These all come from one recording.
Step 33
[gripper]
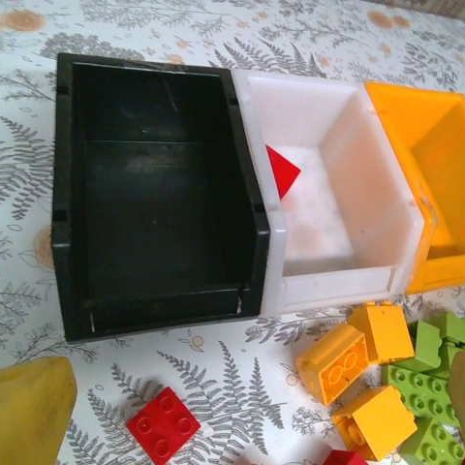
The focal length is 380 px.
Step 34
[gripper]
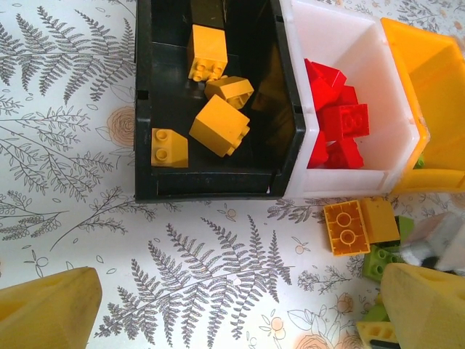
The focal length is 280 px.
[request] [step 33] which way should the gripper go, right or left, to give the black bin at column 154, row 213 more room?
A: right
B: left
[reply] A
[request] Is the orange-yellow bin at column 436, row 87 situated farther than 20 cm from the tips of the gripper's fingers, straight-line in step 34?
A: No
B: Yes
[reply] B
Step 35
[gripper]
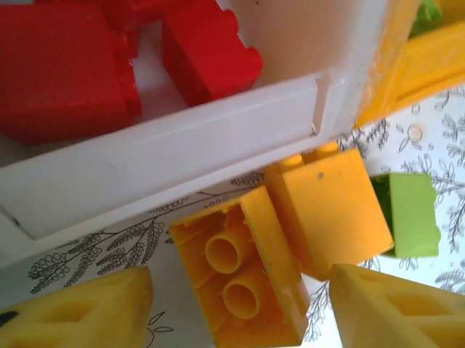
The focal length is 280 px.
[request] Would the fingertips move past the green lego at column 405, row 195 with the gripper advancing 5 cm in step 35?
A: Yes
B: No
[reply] A
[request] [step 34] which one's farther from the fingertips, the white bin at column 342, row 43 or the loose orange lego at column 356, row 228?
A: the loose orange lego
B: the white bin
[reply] B
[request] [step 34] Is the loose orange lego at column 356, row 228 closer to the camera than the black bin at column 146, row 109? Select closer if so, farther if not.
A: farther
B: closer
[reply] A
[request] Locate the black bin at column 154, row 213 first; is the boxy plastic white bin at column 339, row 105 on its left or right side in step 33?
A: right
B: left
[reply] A
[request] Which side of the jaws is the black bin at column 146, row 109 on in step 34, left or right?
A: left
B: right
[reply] A
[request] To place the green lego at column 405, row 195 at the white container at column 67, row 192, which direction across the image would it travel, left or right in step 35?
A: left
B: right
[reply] A
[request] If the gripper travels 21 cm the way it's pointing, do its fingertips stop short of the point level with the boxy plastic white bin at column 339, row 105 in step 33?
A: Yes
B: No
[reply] A
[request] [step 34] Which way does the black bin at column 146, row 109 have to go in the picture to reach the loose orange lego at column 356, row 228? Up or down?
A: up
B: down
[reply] B
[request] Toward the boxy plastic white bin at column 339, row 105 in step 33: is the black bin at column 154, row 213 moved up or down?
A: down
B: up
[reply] B
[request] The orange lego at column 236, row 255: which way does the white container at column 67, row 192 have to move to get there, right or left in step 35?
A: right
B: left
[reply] A
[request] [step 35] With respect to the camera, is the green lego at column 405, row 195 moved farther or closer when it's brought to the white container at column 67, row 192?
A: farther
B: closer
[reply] B
